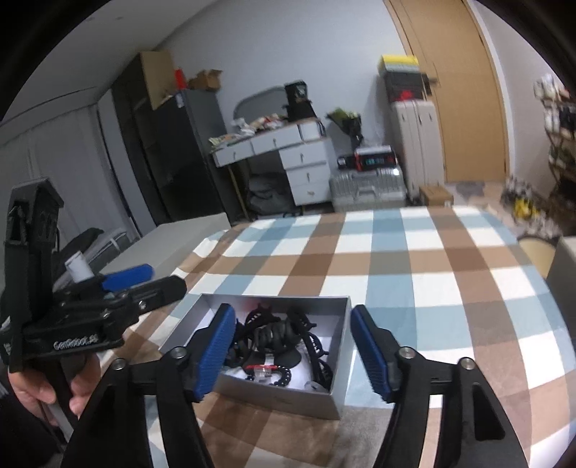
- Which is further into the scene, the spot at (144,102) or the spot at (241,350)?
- the spot at (144,102)
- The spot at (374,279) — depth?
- 291mm
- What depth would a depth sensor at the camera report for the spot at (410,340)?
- 193mm
